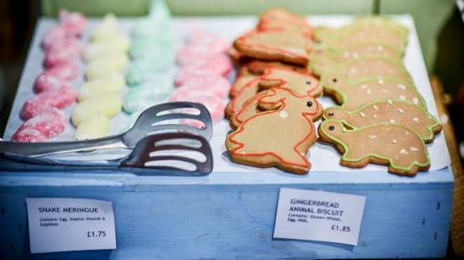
At its longest, the perforated spatula head seen at column 172, row 154 measures roughly 0.09 metres.
At its longest, the white price card seen at column 319, row 216 measures roughly 0.09 metres.
The white price card seen at column 319, row 216 is at a depth of 0.99 metres.
